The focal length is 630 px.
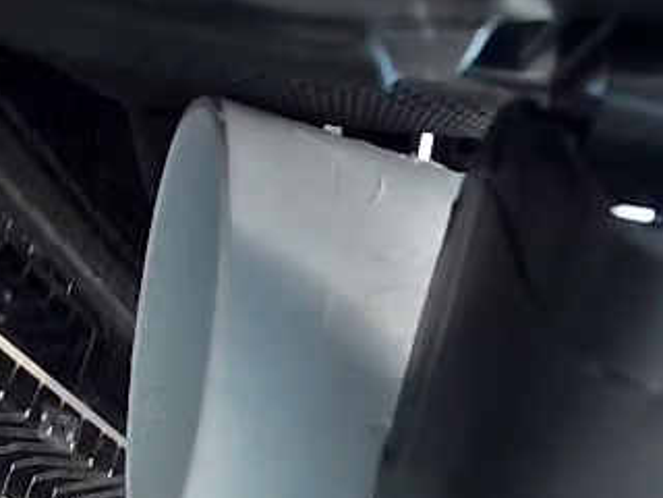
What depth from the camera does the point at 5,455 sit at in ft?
1.497

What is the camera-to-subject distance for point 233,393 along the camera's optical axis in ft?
0.390

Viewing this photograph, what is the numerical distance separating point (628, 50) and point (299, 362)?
82 millimetres

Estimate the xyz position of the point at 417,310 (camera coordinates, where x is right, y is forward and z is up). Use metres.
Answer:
(0.017, 0.122, -0.012)

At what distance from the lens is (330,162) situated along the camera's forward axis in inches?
4.92

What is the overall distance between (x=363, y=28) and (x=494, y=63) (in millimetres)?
12

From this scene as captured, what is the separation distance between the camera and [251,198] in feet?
0.388

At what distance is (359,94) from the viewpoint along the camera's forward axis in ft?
0.440

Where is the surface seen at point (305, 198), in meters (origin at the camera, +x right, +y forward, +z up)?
(-0.005, 0.121, 0.009)

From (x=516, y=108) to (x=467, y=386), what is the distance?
29 millimetres

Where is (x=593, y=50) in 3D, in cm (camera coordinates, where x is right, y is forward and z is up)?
(2.2, 5.3, 1.7)

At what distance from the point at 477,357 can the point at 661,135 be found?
0.027 m

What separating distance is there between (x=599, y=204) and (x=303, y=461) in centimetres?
8.9

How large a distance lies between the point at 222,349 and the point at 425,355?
0.054 metres

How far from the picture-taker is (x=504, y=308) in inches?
2.35

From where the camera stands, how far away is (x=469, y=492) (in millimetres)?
65

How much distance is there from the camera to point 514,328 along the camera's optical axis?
5.8 centimetres

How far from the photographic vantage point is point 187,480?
12.7cm
